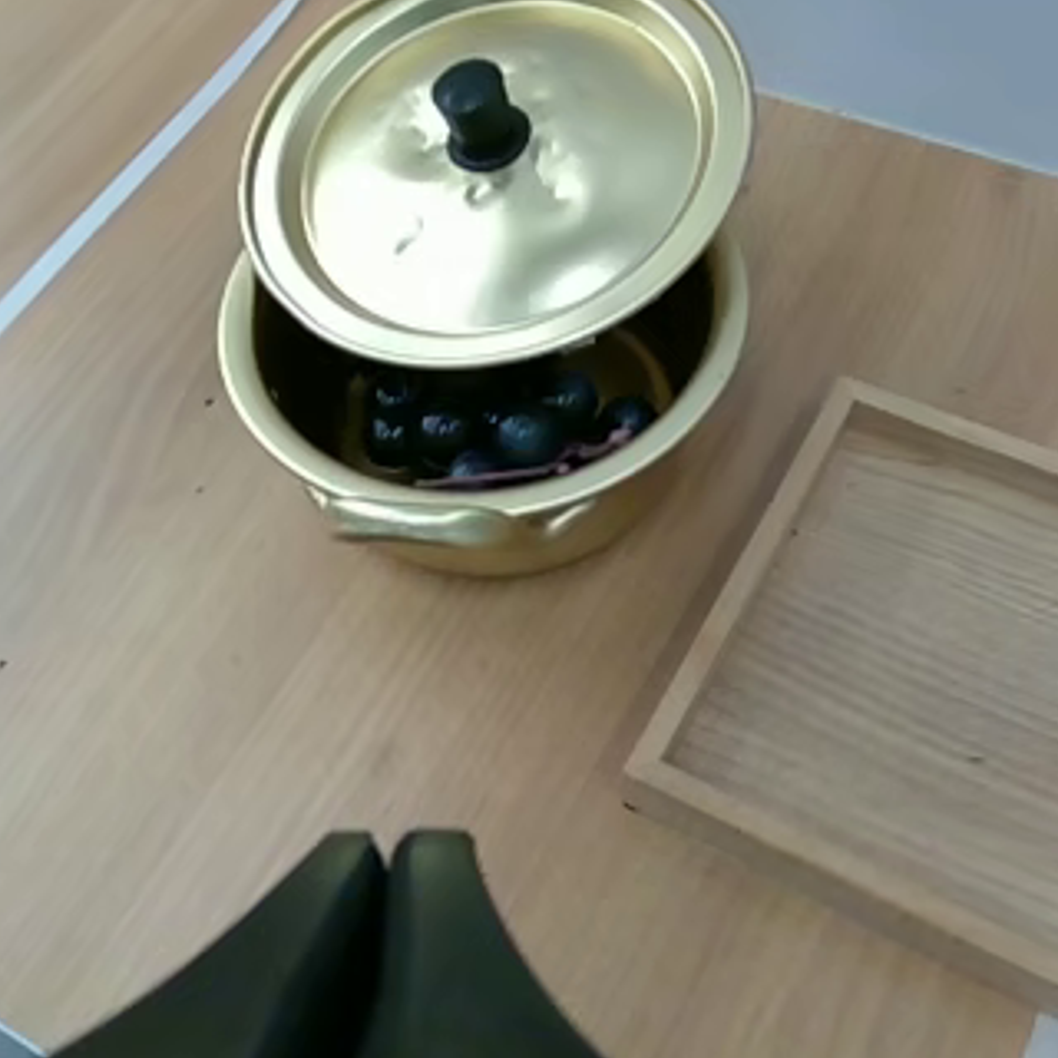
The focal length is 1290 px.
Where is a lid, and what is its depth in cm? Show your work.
Position in the image: (504, 150)
Edge pixels: (263, 273), (731, 40)
Apparent span = √((731 - 263)² + (273 - 40)²) = 523 px
Actual span ≈ 15.5 cm
Depth = focal length × actual span / apparent span = 1290 × 15.5 / 523 = 38.2 cm
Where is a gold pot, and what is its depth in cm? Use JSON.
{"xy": [289, 381], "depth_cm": 41.5}
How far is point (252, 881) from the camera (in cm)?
38.1
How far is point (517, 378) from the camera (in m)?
0.393
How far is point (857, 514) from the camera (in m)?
0.420
